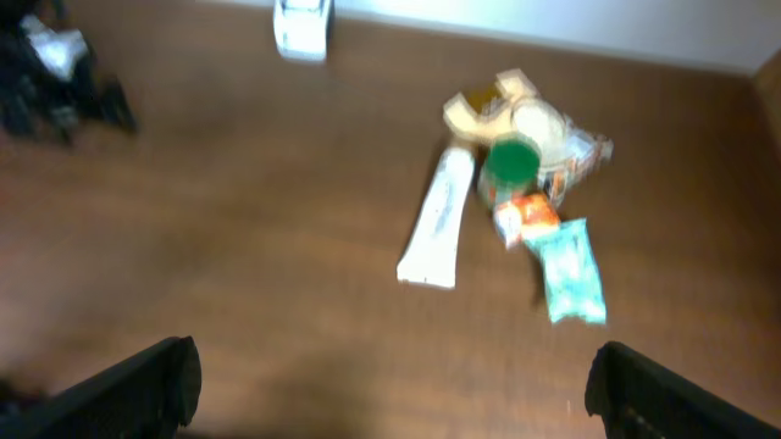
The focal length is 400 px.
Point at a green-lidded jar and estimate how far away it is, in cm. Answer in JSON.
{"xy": [510, 166], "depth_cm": 50.6}
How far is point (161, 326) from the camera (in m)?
0.48
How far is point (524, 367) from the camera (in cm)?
46.6
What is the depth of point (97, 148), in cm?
60.5
